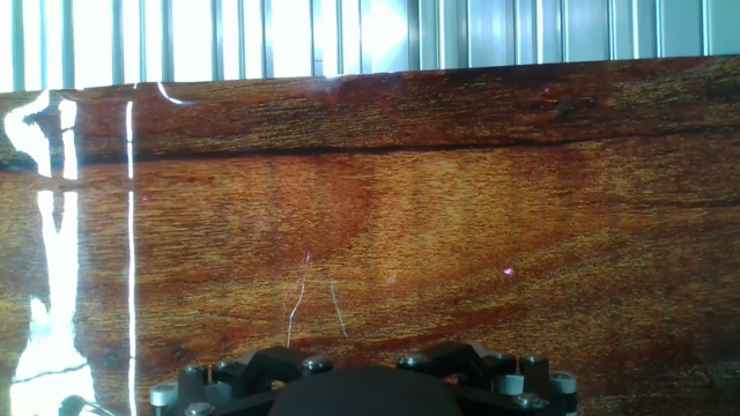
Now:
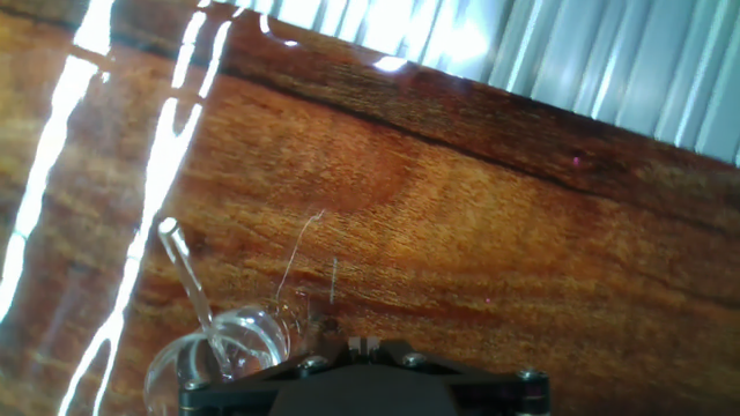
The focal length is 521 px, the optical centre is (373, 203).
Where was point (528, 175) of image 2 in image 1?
[496, 147]
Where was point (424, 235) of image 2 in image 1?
[411, 250]
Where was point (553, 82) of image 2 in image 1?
[486, 40]
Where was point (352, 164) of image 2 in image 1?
[308, 206]
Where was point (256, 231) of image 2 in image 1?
[232, 316]
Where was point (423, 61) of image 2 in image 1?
[344, 70]
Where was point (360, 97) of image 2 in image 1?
[290, 132]
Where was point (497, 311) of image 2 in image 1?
[518, 300]
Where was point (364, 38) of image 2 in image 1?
[273, 69]
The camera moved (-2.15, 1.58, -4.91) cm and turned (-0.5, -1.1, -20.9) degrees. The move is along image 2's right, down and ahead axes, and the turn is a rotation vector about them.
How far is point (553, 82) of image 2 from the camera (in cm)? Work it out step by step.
Same point in image 1: (486, 40)
Lens distortion: small
With the camera's turn undone = (486, 40) rotated by (0.5, 1.1, 20.9) degrees = (549, 88)
Parallax in y = 88 - 82 = 6 px, too small to triangulate
Estimated depth ≈ 46.6 cm
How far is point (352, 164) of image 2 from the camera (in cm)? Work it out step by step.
Same point in image 1: (308, 206)
Lens distortion: small
With the camera's turn undone = (308, 206) rotated by (0.5, 1.1, 20.9) degrees = (322, 180)
Parallax in x = 322 - 352 = -30 px
Pixels from centre = 322 - 373 = -51 px
Depth = (focal length * move right - pixels from centre * move ahead) / parallax = (521 * (-2.15) - (-51) * (-4.91)) / (-30) = (-1120.15 - 250.41) / (-30) = -1370.56 / (-30) = 45.7 cm
